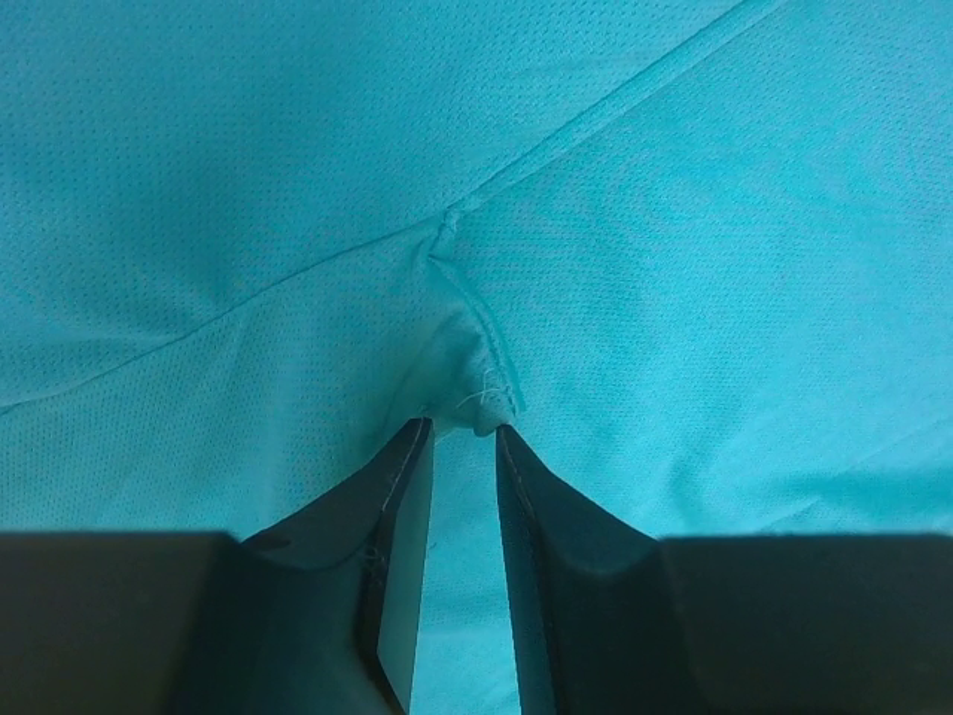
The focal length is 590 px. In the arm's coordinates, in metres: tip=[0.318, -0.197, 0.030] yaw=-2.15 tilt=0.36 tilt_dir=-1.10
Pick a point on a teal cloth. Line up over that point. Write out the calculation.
Teal cloth: at (596, 224)
Where the gripper would land: (451, 403)
Error right in the picture ≈ 0.037 m
Error up in the picture ≈ 0.048 m
Picture right, in the arm's axes = (cos(yaw), sin(yaw)) = (cos(-2.15), sin(-2.15)) = (-0.547, -0.837)
Picture up, in the arm's axes = (-sin(yaw), cos(yaw)) = (0.837, -0.547)
Move = error right * picture right + error up * picture up = 0.037 * (-0.547, -0.837) + 0.048 * (0.837, -0.547) = (0.020, -0.057) m
Target = tip + move = (0.318, -0.197) + (0.020, -0.057) = (0.338, -0.254) m
Distance to move = sqrt(0.020^2 + (-0.057)^2) = 0.060 m
Lined up before moving (within 0.02 m)? 0.060 >= 0.02, so no
